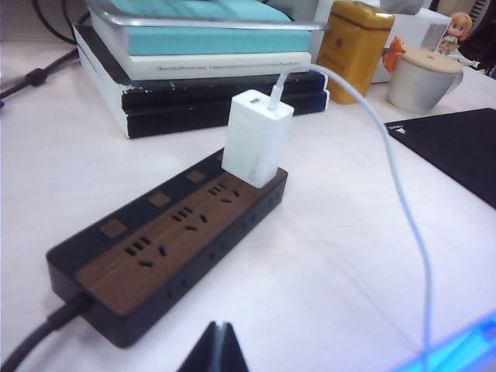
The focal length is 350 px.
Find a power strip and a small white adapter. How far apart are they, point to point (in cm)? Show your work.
Power strip: at (138, 259), depth ≈ 21.9 cm
Small white adapter: at (257, 128), depth ≈ 27.1 cm
Offset in the image plane ≈ 11.7 cm
Depth offset = 27.1 − 21.9 = 5.2 cm
Total distance = √(offset in the image plane² + depth offset²) = √(11.7² + 5.2²) = 12.8 cm
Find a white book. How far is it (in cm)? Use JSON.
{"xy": [197, 66], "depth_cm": 40.5}
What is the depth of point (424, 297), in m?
0.279
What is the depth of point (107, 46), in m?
0.428
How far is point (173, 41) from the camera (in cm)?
38.6
